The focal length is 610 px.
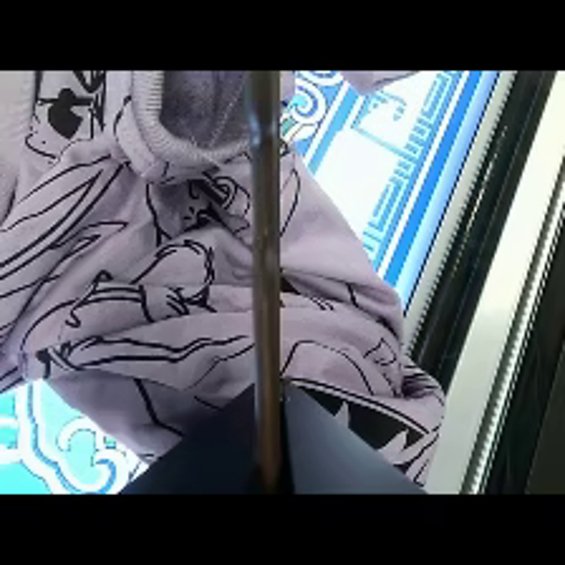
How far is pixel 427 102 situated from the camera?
0.437 m

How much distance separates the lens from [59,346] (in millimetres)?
257

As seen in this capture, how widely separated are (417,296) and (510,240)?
8.7 cm

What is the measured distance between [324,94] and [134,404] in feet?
0.837

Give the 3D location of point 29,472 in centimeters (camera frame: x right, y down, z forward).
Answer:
(-11.6, 8.9, 29.9)

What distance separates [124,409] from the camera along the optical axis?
0.277 metres

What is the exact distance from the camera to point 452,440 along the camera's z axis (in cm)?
36.3

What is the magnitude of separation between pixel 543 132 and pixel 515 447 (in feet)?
0.794

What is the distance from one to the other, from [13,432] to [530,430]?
28.6 centimetres

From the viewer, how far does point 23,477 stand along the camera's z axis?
11.72 inches

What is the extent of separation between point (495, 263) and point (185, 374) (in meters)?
0.245

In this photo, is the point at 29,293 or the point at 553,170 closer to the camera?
the point at 29,293

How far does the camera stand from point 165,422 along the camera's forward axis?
0.279 m

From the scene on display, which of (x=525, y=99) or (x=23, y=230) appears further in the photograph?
(x=525, y=99)

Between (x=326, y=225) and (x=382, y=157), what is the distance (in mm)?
141

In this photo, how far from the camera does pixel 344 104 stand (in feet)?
1.373

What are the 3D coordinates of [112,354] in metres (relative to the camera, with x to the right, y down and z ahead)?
(-0.064, 0.026, 0.256)

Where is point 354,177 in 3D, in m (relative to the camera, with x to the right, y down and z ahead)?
(0.060, -0.076, 0.402)

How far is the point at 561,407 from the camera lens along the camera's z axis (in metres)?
0.348

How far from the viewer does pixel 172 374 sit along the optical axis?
0.268 metres
